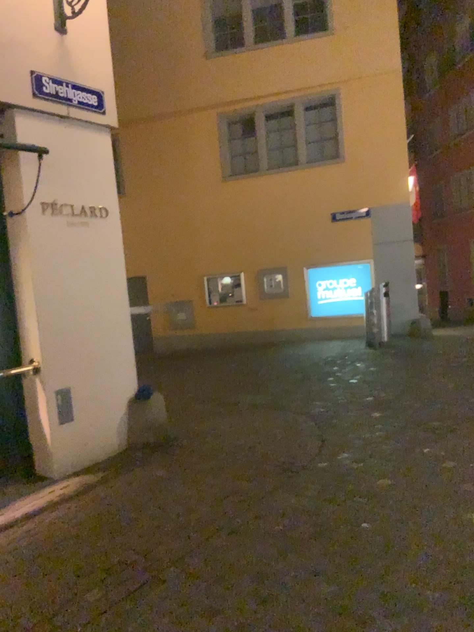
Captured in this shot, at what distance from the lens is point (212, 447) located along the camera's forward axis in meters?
4.83

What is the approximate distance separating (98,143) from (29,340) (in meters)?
1.92

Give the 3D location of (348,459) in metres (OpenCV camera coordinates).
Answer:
(0.89, 1.19, 4.19)

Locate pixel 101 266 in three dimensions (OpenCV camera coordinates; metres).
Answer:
(-1.24, -0.39, 4.88)

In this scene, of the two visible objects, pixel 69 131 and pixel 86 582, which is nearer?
pixel 86 582

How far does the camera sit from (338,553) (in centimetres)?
282

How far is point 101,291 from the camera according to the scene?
16.0 ft

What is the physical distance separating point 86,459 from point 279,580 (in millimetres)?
2525

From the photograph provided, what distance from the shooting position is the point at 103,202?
4902mm

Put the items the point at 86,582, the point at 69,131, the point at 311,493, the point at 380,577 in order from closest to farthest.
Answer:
the point at 380,577, the point at 86,582, the point at 311,493, the point at 69,131

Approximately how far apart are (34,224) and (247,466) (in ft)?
8.68

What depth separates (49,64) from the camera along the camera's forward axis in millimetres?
4457

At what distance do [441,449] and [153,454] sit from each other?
2.44 m

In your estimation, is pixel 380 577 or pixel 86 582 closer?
pixel 380 577

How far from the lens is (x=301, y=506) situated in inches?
136

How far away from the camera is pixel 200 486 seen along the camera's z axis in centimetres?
397

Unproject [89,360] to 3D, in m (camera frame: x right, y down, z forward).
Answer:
(-1.32, 0.46, 4.76)

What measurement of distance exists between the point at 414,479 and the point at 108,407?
8.91 ft

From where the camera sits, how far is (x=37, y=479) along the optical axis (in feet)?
14.2

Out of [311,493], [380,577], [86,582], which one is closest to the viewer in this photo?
[380,577]

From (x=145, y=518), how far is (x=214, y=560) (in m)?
0.77

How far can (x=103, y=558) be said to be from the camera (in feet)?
10.0
